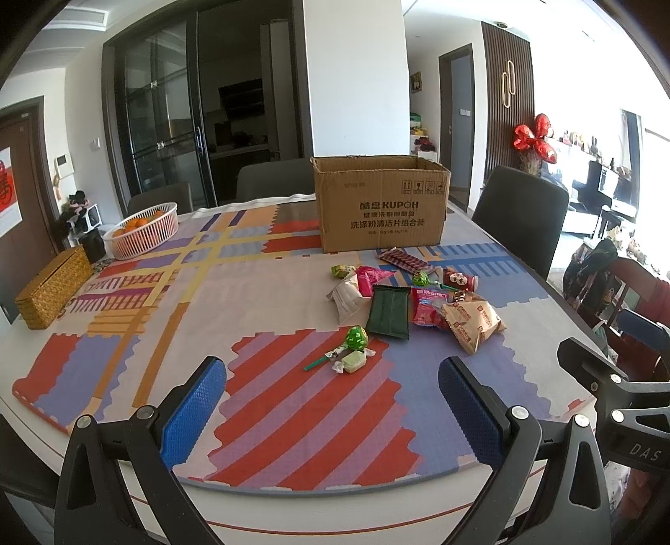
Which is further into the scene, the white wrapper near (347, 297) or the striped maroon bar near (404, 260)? The striped maroon bar is the farther one.
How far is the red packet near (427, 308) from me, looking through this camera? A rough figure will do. Maybe 30 centimeters.
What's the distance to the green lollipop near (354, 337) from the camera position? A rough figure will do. It's 27 centimeters away.
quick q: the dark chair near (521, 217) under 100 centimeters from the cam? Yes
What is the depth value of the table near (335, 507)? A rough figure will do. Close to 14 centimeters.
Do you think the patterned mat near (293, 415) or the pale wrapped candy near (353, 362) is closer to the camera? Closer: the patterned mat
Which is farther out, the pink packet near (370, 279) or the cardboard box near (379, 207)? The cardboard box sits farther back.
